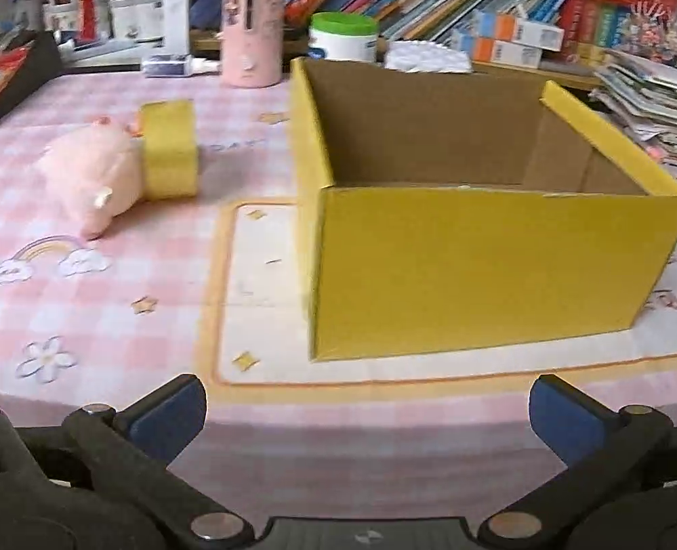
d(the spot at pixel x=154, y=92, the yellow box at x=486, y=255) (m) = 0.54
camera proximity the yellow box at x=486, y=255 vs the spot at pixel x=154, y=92 = yellow box at x=486, y=255
the spot at pixel x=138, y=180 camera distance (m) = 0.36
farther one between the spot at pixel x=667, y=168 and the spot at pixel x=256, y=350 = spot at pixel x=667, y=168
the spot at pixel x=53, y=44 vs the spot at pixel x=491, y=151 depth delta (m) = 0.21
the spot at pixel x=491, y=151 to the spot at pixel x=53, y=44 straight line (m) = 0.69
the spot at pixel x=612, y=236 depth (from camera) (m) = 0.27
real distance the spot at pixel x=612, y=236 to the spot at pixel x=667, y=168 (m) = 0.46
